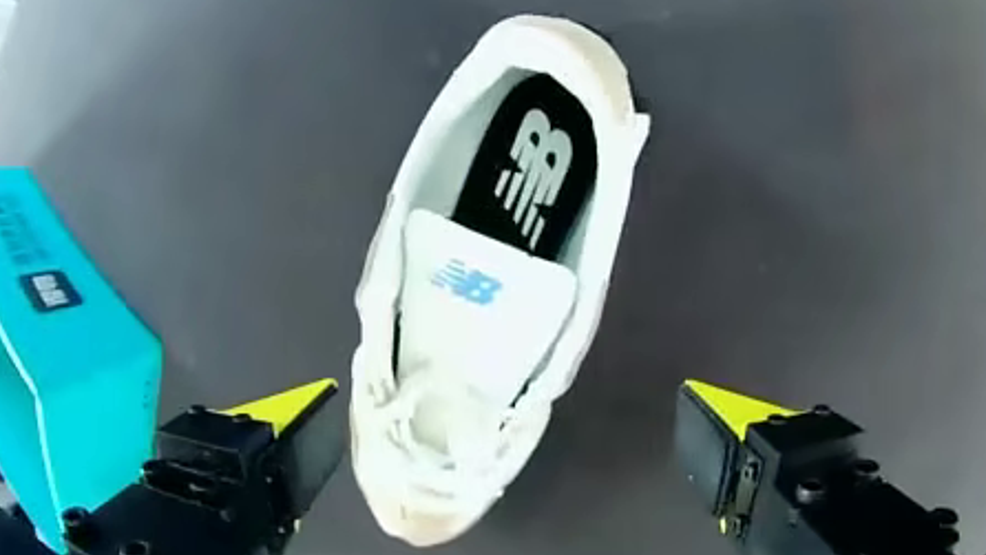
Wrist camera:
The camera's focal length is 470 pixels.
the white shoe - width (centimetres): 9.0
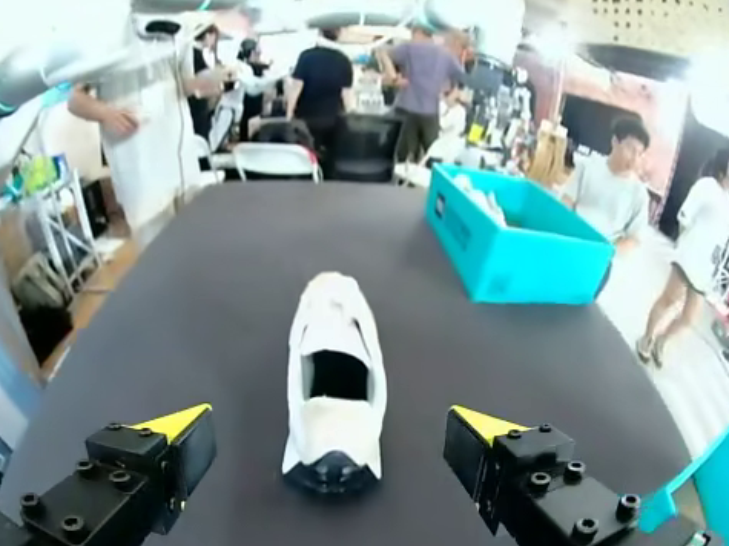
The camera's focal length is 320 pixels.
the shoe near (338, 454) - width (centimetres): 8.5
